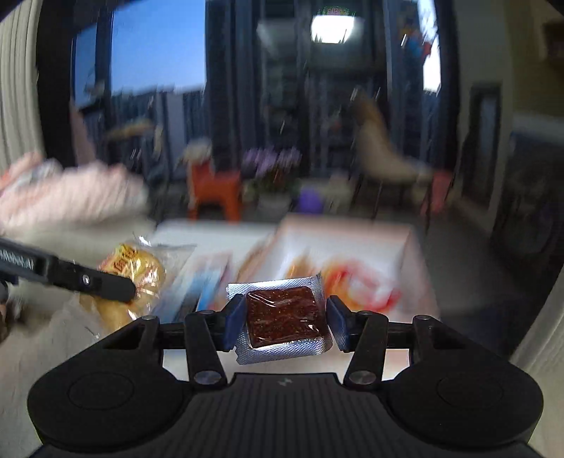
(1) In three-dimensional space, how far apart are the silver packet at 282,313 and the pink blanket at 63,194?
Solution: 46 cm
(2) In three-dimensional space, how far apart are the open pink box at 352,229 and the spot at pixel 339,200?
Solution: 183 cm
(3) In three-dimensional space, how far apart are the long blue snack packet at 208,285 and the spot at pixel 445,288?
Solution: 125 cm
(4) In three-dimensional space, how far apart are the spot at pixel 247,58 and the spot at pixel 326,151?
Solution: 119 cm
